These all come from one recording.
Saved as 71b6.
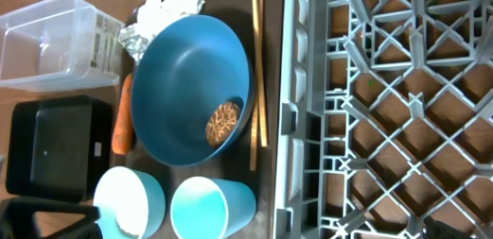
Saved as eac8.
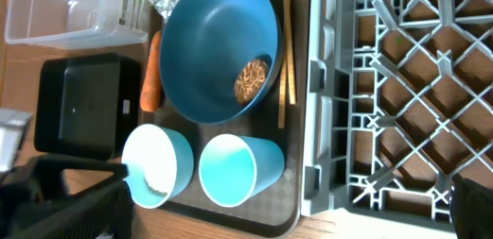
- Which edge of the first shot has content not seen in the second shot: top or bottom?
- Top
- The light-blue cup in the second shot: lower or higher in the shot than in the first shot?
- Higher
